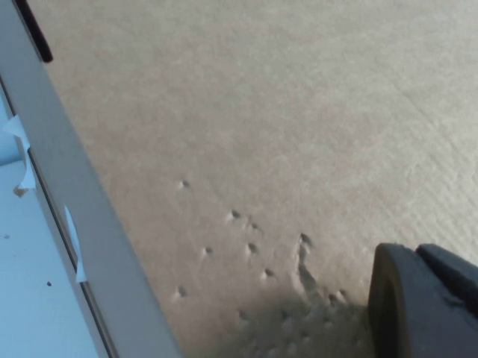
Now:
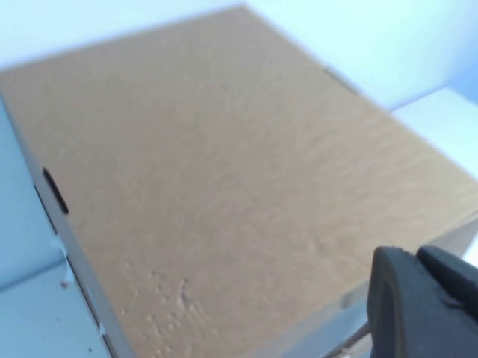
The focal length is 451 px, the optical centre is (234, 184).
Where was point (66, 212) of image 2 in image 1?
[47, 60]
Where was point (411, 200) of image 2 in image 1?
out of view
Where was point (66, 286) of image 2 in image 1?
[22, 193]
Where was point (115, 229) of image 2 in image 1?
[151, 107]
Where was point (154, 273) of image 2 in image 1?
[238, 212]
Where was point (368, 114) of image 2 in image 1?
out of view
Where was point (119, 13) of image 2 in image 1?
out of view
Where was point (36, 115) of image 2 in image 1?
out of view
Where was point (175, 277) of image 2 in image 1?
[283, 225]
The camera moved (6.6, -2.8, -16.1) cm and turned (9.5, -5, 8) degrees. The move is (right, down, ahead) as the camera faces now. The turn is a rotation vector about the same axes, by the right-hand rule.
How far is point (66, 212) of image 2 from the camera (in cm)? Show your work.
Same point in image 1: (47, 60)
Lens distortion: small
Corrected for the turn = (47, 60) rotated by (-9.5, 5, -8) degrees = (86, 163)
Shift in y = 163 - 212 = -49 px
Pixels from centre = 163 - 184 = -21 px
Depth = (focal length · move down - pixels from centre · move ahead) / shift = (451 · (-2.8) - (-21) · (-16.1)) / (-49) = (-1262.8 - 338.1) / (-49) = -1600.9 / (-49) = 32.7 cm
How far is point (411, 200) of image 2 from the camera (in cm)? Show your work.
Same point in image 1: out of view, so can't triangulate
Estimated depth ≈ 33.9 cm
